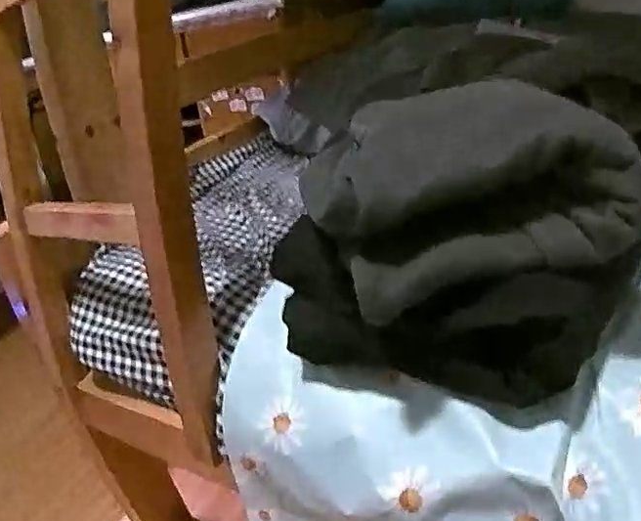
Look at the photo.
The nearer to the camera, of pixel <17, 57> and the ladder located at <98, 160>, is pixel <17, 57>.
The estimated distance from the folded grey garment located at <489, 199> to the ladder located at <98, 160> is 56.4 cm.
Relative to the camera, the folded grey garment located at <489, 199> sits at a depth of 42.7 cm.
